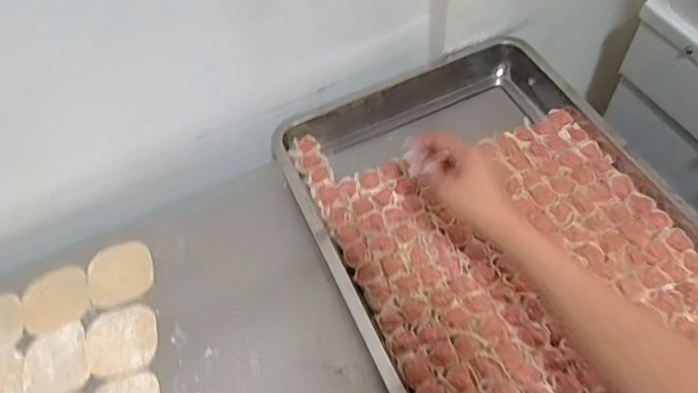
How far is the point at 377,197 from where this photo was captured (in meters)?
0.648

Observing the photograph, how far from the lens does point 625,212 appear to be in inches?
23.86

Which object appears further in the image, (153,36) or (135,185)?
(135,185)

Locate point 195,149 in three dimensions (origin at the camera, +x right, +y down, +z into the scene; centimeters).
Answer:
(-20.7, -6.4, 70.8)

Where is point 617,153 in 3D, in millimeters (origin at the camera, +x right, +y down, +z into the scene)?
(329, -53, 647)

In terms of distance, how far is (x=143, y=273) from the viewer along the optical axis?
64.8cm

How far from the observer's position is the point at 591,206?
2.010 feet

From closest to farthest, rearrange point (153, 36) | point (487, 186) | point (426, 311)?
point (487, 186) < point (426, 311) < point (153, 36)

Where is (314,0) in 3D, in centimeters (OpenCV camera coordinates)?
(-4.3, -24.2, 65.2)

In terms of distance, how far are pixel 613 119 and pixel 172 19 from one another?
0.711m

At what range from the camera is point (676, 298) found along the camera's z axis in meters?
0.543

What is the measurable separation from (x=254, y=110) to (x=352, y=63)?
0.492 ft

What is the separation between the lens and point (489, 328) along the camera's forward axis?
54.7 cm

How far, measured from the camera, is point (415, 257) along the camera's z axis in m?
0.599

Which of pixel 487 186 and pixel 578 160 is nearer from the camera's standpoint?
pixel 487 186

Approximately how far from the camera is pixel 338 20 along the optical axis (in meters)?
0.681

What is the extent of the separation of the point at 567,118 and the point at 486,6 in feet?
0.600

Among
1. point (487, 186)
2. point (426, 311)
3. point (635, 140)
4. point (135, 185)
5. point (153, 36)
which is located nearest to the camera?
point (487, 186)

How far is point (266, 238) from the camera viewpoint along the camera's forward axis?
65.6cm

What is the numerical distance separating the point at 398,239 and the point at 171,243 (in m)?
0.288

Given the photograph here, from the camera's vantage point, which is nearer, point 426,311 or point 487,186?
point 487,186

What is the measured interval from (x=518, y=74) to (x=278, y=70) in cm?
34.1

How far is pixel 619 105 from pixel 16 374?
3.042 ft
